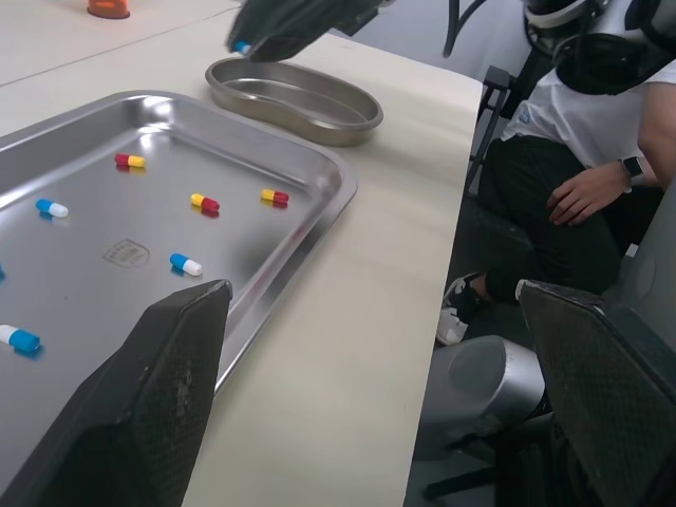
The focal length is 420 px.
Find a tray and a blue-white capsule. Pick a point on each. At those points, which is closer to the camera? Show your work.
Tray: at (322, 108), depth ~ 44.2 cm
Blue-white capsule: at (57, 210), depth ~ 24.9 cm
Compare the depths: 24.9 < 44.2
Answer: blue-white capsule
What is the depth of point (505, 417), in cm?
35.9
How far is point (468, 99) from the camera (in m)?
0.563
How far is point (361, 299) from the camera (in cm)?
25.7
